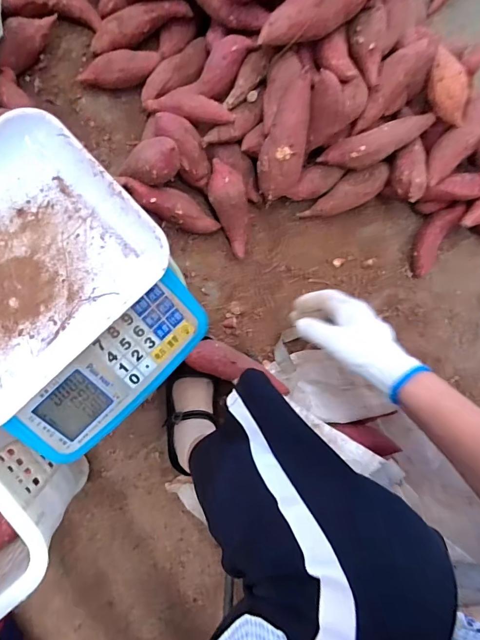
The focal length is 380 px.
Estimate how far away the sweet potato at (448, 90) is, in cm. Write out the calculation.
Endpoints: (440, 44), (458, 126)
True size ≈ 14.3 cm
Apparent size = √((458 − 440)² + (126 − 44)²) = 84 px
Distance from the camera = focal length × true size ÷ apparent size = 380 × 14.3 ÷ 84 = 64.7 cm
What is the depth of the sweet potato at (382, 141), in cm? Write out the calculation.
Endpoints: (317, 162), (435, 118)
True size ≈ 22.0 cm
Apparent size = √((435 − 317)² + (162 − 118)²) = 126 px
Distance from the camera = focal length × true size ÷ apparent size = 380 × 22.0 ÷ 126 = 66.3 cm
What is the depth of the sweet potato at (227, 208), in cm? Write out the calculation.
Endpoints: (217, 158), (242, 258)
True size ≈ 18.4 cm
Apparent size = √((242 − 217)² + (258 − 158)²) = 103 px
Distance from the camera = focal length × true size ÷ apparent size = 380 × 18.4 ÷ 103 = 67.9 cm
